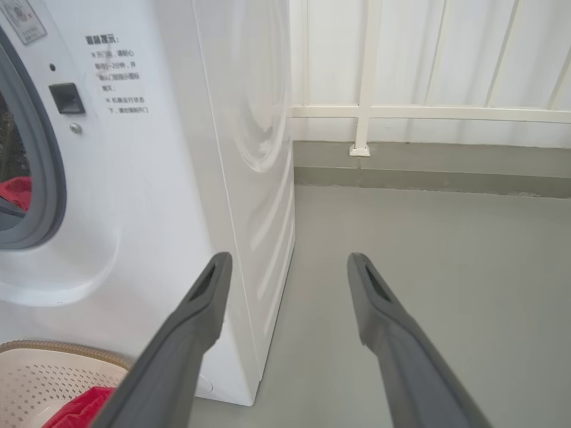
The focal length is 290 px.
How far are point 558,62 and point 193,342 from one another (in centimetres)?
137.1

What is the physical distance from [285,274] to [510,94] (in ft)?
3.355

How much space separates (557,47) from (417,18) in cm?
44.9

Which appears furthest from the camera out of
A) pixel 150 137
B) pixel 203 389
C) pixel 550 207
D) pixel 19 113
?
pixel 550 207

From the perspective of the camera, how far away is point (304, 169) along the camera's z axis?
3.573 ft

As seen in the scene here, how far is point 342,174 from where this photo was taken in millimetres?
1073

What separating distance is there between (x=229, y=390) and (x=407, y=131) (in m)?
1.168

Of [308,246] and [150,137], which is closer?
[150,137]

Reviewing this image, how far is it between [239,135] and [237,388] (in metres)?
0.349

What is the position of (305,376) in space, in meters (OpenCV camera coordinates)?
(0.034, 0.290, 0.496)

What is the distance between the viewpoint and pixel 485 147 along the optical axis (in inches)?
46.12

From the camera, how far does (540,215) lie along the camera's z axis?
2.927 feet

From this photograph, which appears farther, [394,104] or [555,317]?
[394,104]

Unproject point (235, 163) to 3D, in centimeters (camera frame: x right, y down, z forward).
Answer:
(-5.2, -5.1, 30.0)

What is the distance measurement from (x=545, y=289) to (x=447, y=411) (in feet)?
2.696

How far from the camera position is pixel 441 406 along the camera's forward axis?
0.178ft

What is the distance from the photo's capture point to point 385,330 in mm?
75

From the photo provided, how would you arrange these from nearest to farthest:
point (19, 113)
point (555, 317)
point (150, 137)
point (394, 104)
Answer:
point (150, 137), point (19, 113), point (555, 317), point (394, 104)

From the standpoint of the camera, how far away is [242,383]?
0.392 meters

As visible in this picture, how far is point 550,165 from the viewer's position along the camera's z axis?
1.012 metres

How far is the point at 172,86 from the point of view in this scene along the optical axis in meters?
0.190

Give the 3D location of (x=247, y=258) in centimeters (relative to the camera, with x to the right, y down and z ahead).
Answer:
(-4.9, 5.6, 35.3)

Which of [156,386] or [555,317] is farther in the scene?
[555,317]
